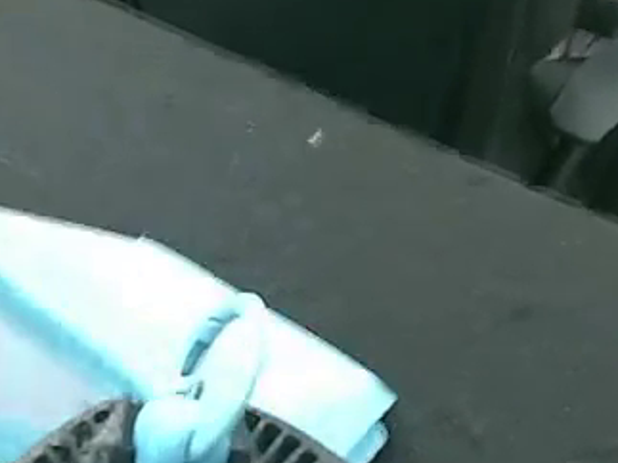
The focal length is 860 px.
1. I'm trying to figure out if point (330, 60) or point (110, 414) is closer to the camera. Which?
point (110, 414)
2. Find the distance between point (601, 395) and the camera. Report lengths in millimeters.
approx. 343 mm
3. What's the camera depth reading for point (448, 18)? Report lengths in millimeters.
approx. 681 mm
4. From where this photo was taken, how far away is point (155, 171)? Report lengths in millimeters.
approx. 422 mm
